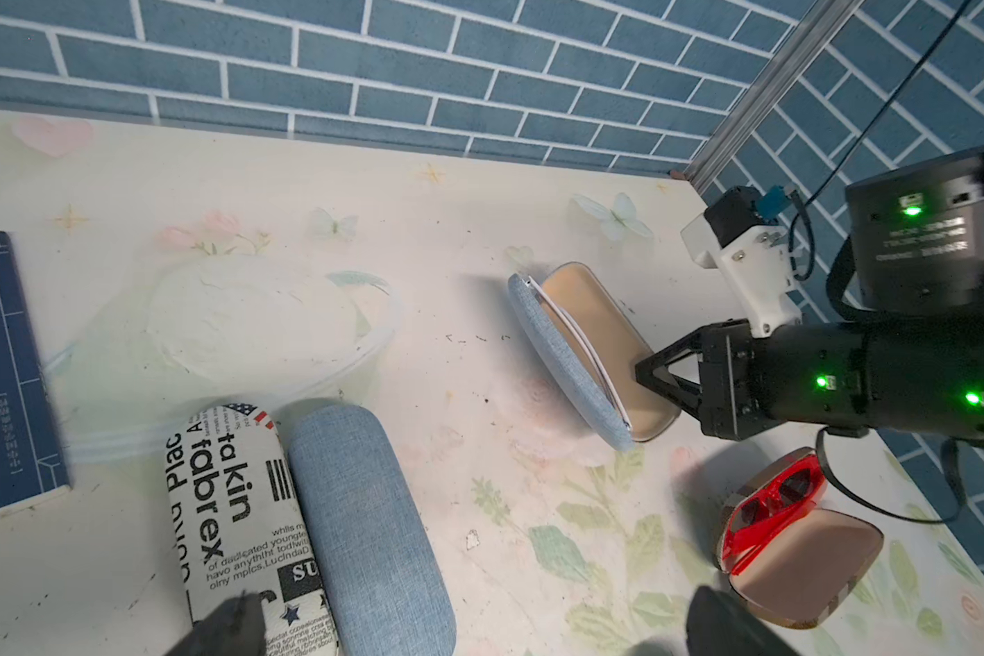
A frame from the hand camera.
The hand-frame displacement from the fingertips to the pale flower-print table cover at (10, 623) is 222 millimetres to the left, 128 millimetres down and 77 millimetres forward.
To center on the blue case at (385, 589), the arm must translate left.
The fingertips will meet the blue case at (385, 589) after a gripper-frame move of 48 millimetres to the left, 138 millimetres down and 102 millimetres forward.
